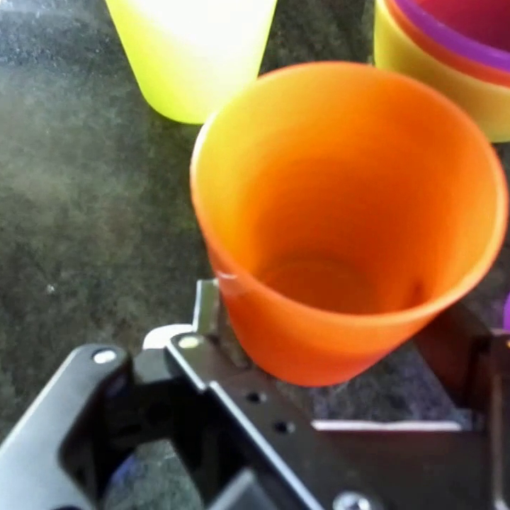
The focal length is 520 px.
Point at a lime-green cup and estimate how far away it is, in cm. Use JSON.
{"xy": [192, 40], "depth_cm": 19.3}
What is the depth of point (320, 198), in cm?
17.9
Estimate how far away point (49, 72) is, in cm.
26.6
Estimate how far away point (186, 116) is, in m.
0.243
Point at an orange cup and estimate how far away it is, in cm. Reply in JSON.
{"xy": [349, 192], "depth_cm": 17.4}
